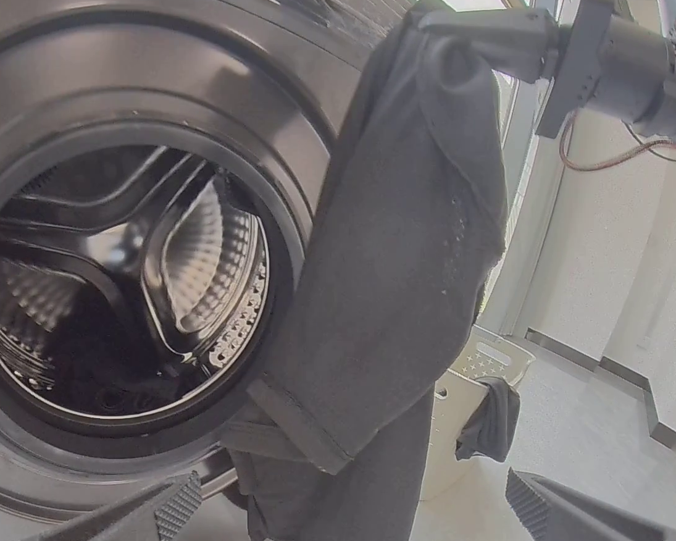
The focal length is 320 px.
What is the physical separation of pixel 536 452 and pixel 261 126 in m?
1.209

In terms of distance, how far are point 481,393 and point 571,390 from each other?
1.426m

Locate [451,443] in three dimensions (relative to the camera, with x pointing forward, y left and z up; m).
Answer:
(0.556, -0.227, -0.339)

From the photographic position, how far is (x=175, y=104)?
0.202 metres

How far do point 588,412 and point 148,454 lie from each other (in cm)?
178.0

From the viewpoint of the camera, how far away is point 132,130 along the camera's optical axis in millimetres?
188

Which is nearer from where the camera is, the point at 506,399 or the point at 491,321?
the point at 506,399

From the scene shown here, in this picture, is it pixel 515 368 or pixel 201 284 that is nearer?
pixel 201 284

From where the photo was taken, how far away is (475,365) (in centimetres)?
87.8

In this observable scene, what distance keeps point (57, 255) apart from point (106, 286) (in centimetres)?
8.9

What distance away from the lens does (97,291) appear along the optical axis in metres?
0.432

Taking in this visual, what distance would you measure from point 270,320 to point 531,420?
1235mm

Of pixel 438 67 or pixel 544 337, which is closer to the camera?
pixel 438 67

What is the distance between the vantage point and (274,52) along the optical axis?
227 millimetres

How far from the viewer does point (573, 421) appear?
1.106 metres

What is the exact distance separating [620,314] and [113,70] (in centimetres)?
243.8

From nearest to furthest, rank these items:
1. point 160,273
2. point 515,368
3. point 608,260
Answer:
point 160,273, point 515,368, point 608,260

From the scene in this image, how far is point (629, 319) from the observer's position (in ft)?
5.593

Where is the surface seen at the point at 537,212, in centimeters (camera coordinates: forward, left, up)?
(180.6, -123.1, 38.9)

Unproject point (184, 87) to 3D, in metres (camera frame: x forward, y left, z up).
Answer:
(0.201, 0.106, 0.131)

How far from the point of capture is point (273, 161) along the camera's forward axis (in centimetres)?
26.7

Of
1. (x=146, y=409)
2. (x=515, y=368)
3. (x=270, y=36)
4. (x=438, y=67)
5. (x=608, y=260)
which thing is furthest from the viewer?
(x=608, y=260)

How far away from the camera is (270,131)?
0.835 ft
